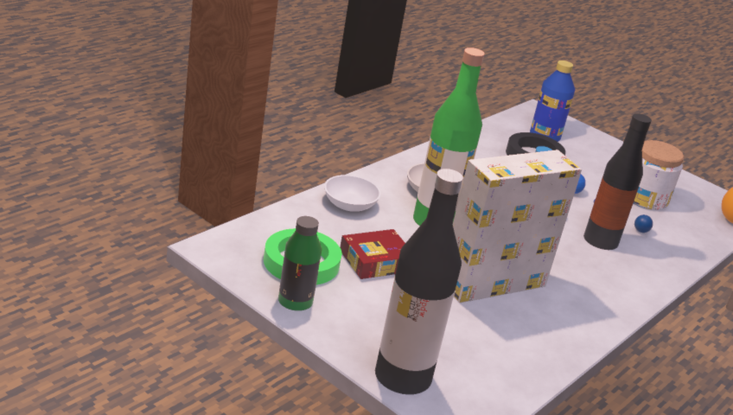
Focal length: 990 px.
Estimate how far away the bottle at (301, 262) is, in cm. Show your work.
Actual span ≈ 4.8 cm
Edge pixels: (284, 260), (319, 266)
Span in the image = √((319 - 284)² + (266 - 260)²) = 36 px
Depth = focal length · actual span / span in the image = 990 · 4.8 / 36 = 132.0 cm
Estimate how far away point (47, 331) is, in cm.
238.0
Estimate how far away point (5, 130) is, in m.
3.168
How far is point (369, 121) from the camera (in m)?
3.648
